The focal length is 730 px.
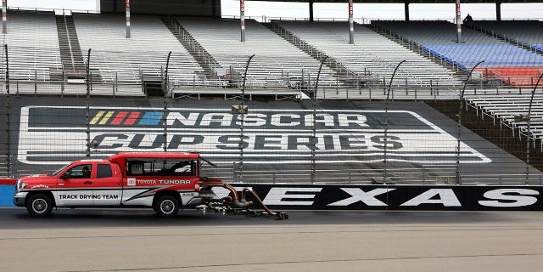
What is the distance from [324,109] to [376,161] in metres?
7.70

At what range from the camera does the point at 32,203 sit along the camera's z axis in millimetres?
17953

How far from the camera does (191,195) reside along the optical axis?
61.6 ft

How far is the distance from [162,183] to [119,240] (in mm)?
4806

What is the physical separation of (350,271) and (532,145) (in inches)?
771

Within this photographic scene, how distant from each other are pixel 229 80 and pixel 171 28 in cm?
1659

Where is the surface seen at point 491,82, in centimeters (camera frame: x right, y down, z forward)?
(1123, -275, 3731)

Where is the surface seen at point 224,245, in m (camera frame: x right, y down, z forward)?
(-0.87, 2.01, 13.46)

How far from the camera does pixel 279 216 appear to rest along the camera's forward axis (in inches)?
728

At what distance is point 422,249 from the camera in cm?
1319

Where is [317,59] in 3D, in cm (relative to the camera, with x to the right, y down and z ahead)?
(276, -454, 4372)

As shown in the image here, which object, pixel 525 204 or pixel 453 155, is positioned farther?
pixel 453 155

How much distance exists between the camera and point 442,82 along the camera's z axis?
38906 millimetres

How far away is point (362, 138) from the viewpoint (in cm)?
2744

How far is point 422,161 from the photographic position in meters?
25.2

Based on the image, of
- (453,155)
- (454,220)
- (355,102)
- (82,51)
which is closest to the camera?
(454,220)

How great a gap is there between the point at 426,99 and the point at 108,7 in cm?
2763

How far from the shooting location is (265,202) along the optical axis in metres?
20.6

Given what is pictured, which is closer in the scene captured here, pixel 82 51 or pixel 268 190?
pixel 268 190

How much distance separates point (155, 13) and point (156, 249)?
43045 mm

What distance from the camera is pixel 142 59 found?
39.4 meters

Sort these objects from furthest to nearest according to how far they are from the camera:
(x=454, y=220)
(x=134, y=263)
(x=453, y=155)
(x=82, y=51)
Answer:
(x=82, y=51) > (x=453, y=155) > (x=454, y=220) > (x=134, y=263)
